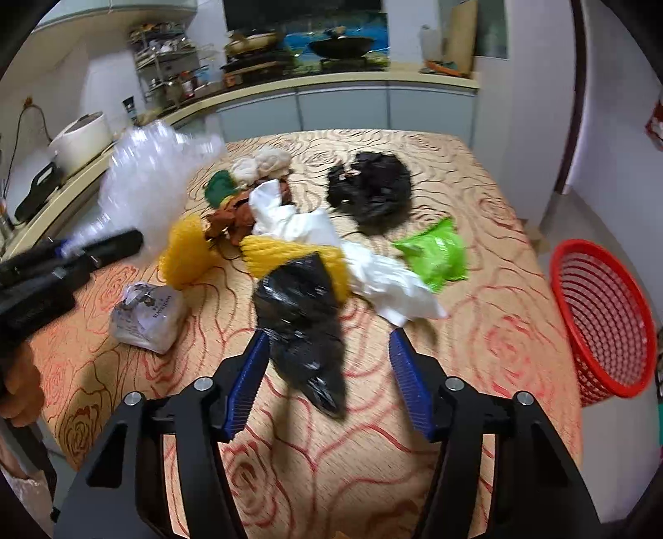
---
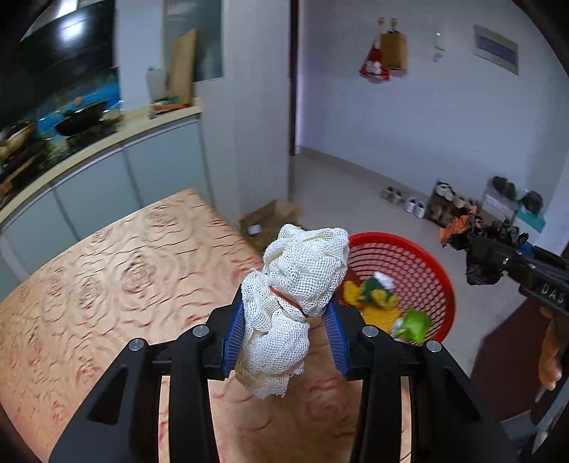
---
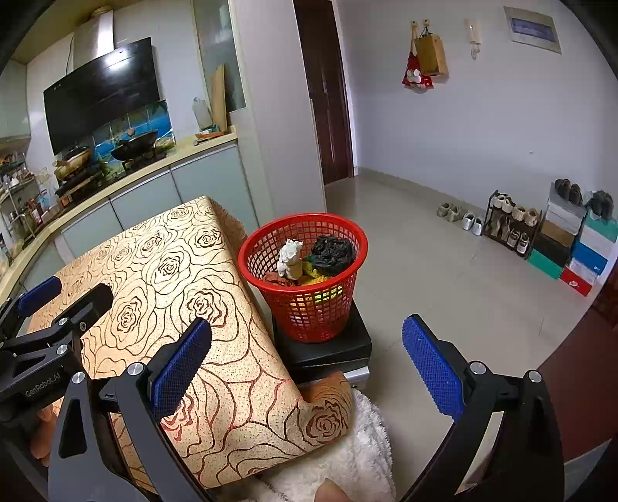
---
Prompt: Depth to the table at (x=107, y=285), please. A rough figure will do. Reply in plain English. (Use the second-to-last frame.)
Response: 24 cm.

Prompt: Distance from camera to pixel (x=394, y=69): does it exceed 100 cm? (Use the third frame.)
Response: Yes

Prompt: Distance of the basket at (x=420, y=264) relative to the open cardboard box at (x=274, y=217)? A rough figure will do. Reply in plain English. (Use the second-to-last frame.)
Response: Roughly 85 cm.

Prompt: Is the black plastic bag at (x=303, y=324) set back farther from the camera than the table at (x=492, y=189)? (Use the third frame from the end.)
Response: No

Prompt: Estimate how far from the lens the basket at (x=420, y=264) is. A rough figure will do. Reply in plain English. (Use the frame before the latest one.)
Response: 31 cm.

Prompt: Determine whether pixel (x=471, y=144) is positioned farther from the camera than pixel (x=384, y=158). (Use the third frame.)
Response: No

